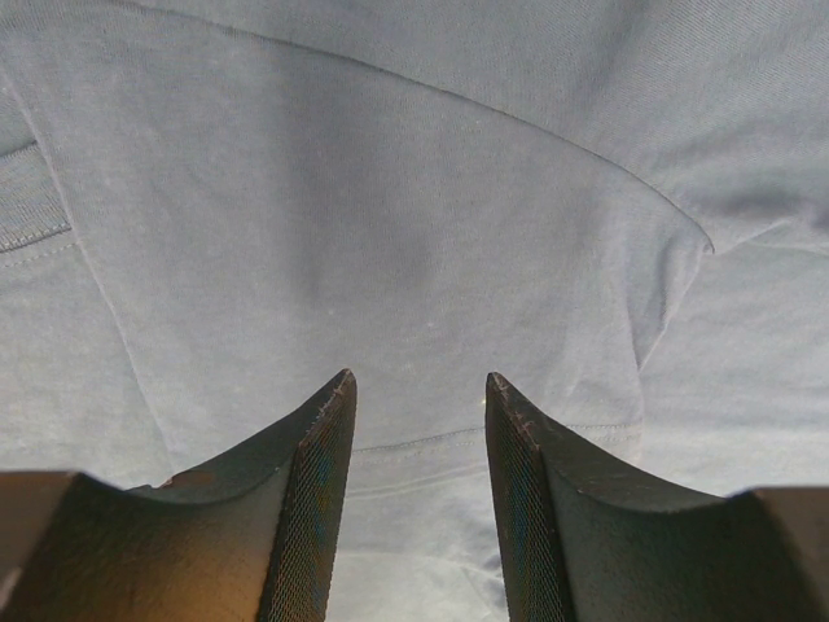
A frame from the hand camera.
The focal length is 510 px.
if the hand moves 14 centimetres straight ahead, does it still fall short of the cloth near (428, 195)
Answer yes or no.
no
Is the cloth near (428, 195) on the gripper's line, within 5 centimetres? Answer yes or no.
yes
